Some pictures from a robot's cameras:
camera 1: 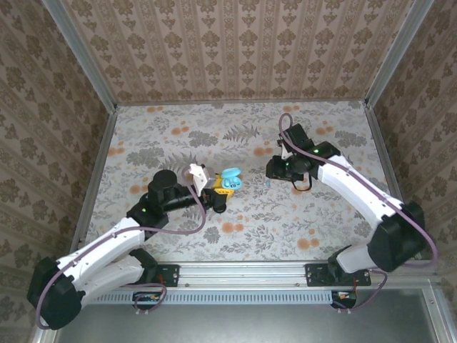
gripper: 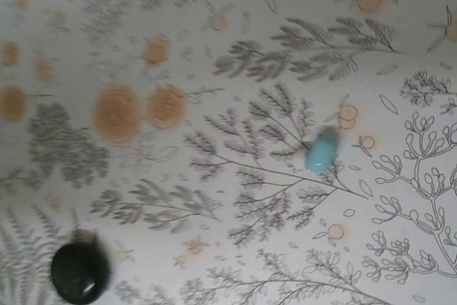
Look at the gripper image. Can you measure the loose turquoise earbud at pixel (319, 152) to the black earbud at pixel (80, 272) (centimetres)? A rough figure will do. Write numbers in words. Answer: nineteen centimetres
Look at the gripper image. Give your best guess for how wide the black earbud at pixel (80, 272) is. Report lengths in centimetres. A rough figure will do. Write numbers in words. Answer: five centimetres
